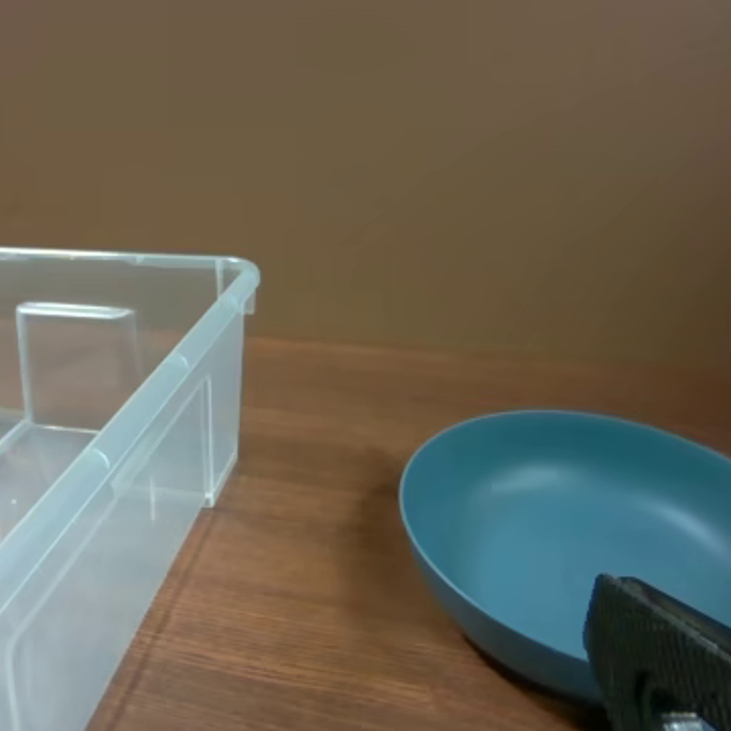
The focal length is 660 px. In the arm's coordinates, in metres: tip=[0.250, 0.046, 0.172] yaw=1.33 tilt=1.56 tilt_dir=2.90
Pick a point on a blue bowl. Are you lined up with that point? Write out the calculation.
Blue bowl: pixel (555, 498)
Going straight down, the gripper lands: below the picture
Gap right in the picture: about 0.158 m
Gap up in the picture: about 0.257 m
Picture right, in the arm's axes = (cos(yaw), sin(yaw)) = (cos(1.33), sin(1.33)) = (0.238, 0.971)
Picture up, in the arm's axes = (-sin(yaw), cos(yaw)) = (-0.971, 0.238)
Move = gap right * picture right + gap up * picture up = 0.158 * (0.238, 0.971) + 0.257 * (-0.971, 0.238) = (-0.212, 0.215) m
Goal = tip + move = (0.250, 0.046) + (-0.212, 0.215) = (0.038, 0.261) m
Length of the move = sqrt((-0.212)^2 + 0.215^2) = 0.302 m
Lined up (within 0.02 m)? 0.302 >= 0.02, so no
